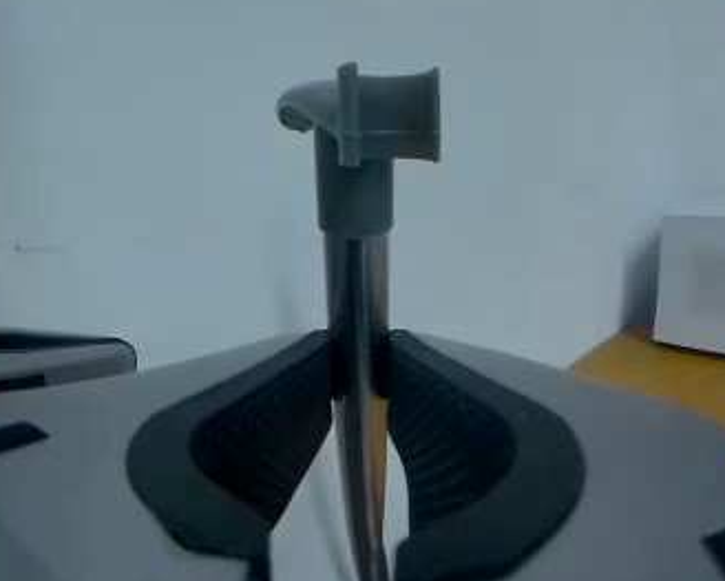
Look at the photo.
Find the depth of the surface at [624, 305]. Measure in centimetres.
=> Approx. 59.5 cm
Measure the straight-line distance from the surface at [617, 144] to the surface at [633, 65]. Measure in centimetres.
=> Approx. 21.2 cm
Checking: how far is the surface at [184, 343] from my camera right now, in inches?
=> Approx. 12.4 in
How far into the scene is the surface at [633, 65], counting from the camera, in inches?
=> Approx. 18.5 in
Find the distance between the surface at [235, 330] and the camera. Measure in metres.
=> Approx. 0.330 m
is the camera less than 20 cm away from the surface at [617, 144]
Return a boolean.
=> False
